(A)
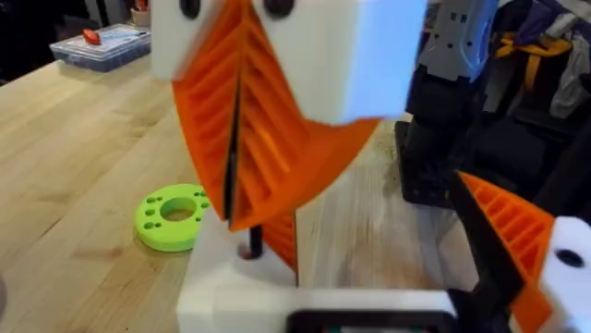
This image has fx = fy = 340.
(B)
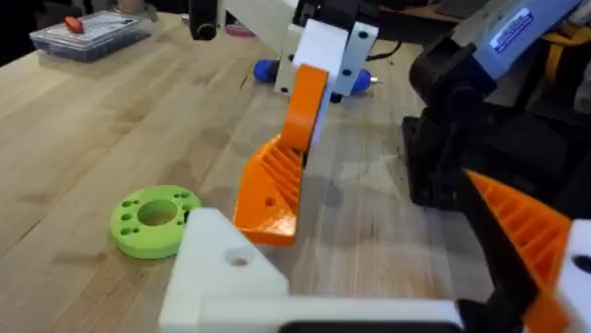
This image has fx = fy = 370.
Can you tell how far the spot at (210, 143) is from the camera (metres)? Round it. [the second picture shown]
The range from the camera to the spot at (210, 143) is 0.50m.
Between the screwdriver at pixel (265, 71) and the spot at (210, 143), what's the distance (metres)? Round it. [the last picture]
Taking depth into account, the screwdriver at pixel (265, 71) and the spot at (210, 143) are 0.21m apart.
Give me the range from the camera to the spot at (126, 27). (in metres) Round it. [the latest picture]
The estimated depth of the spot at (126, 27) from the camera is 0.74m.
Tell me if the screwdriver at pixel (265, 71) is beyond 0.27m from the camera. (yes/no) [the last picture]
Yes.
